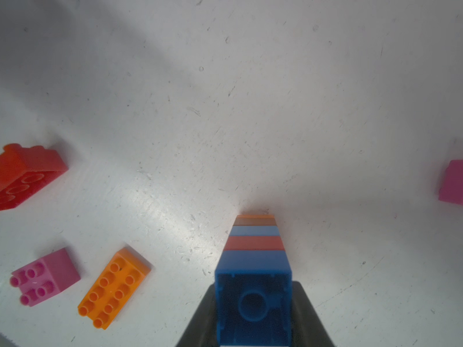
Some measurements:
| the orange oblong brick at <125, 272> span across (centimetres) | 3 |
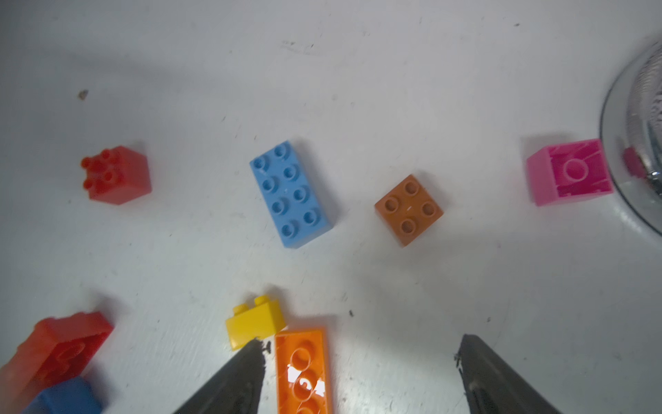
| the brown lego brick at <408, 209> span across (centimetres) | 3 |
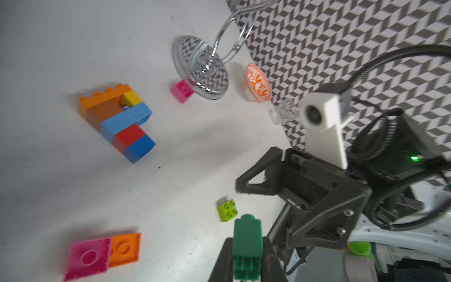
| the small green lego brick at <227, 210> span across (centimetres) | 4 |
